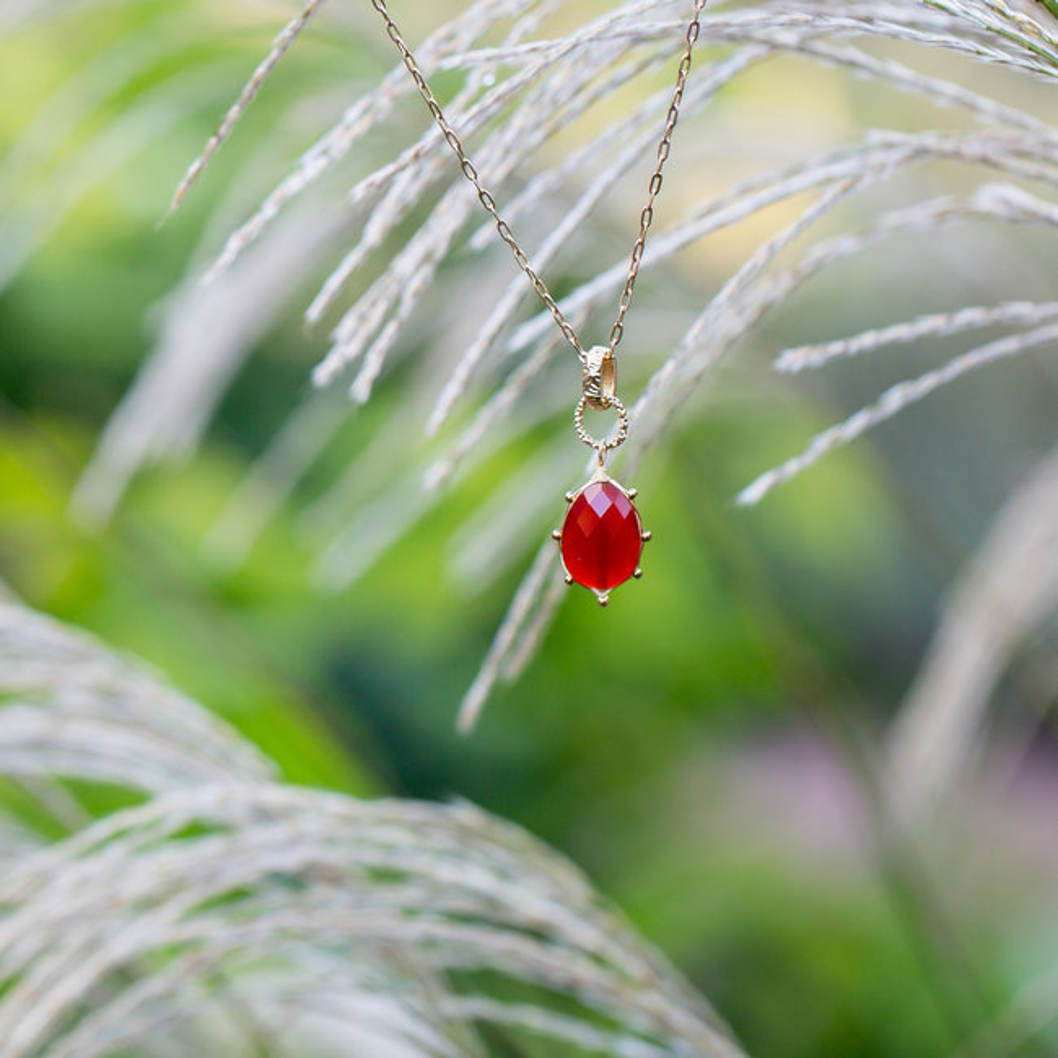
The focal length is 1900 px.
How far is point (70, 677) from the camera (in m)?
0.247
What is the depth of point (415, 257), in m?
0.215
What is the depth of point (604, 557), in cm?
23.3
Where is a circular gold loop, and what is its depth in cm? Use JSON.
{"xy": [601, 441], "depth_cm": 23.5}
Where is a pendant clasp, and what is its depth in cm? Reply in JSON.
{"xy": [599, 378], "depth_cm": 24.4}
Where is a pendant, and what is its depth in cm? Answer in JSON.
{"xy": [601, 536], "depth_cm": 23.2}
